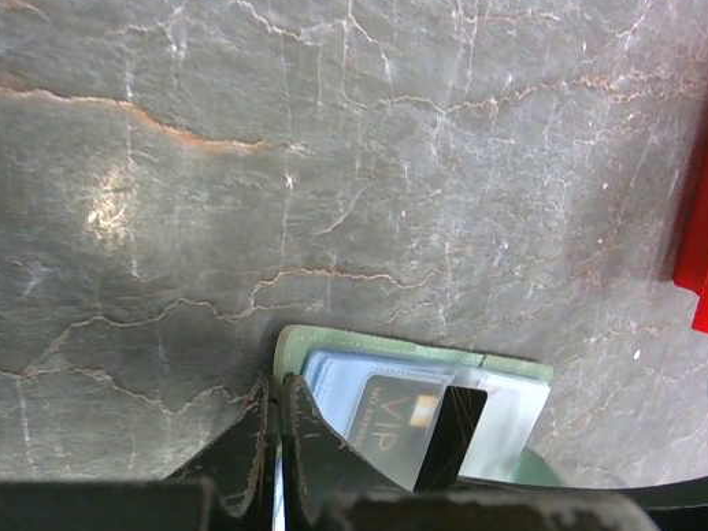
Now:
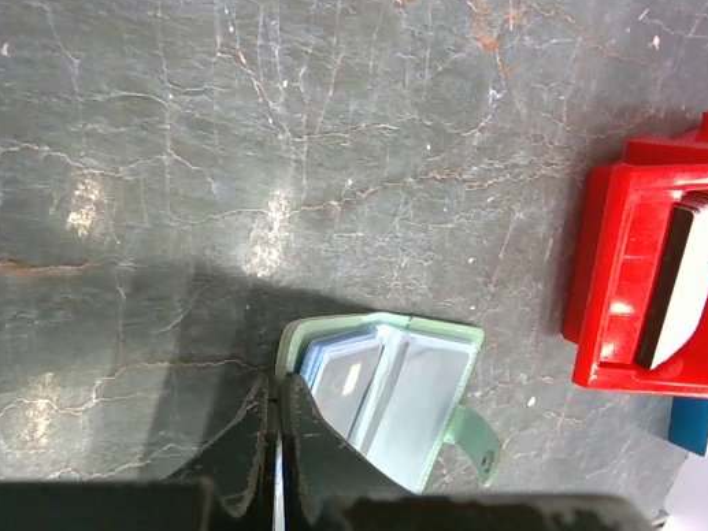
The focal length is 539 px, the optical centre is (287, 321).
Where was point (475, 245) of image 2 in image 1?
[611, 169]
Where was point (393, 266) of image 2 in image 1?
[537, 183]
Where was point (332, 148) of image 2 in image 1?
[498, 35]
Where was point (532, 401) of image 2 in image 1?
[637, 354]
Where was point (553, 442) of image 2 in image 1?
[649, 402]
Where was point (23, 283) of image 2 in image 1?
[198, 159]
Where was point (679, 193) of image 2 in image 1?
out of view
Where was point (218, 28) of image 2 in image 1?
out of view
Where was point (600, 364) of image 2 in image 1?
out of view
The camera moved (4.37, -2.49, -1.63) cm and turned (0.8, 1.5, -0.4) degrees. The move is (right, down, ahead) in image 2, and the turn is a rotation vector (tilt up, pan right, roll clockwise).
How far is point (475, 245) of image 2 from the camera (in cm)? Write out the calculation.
Match in image 1: (611, 169)
Lens distortion: small
Without the rotation = (611, 169) rotated by (-0.8, -1.5, 0.4) degrees = (592, 181)
Disparity in x = 592 - 475 = 117 px
Pixels from centre = 592 - 287 = 305 px
Depth = (focal length * move right - pixels from centre * move ahead) / disparity = (539 * 4.37 - 305 * (-1.63)) / 117 = (2355.43 - (-497.15)) / 117 = 2852.58 / 117 = 24.4 cm
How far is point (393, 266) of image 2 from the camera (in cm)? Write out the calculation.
Match in image 1: (537, 183)
Lens distortion: small
Without the rotation = (537, 183) rotated by (-0.8, -1.5, 0.4) degrees = (520, 194)
Disparity in x = 520 - 393 = 127 px
Pixels from centre = 520 - 287 = 233 px
Depth = (focal length * move right - pixels from centre * move ahead) / disparity = (539 * 4.37 - 233 * (-1.63)) / 127 = (2355.43 - (-379.79)) / 127 = 2735.22 / 127 = 21.5 cm
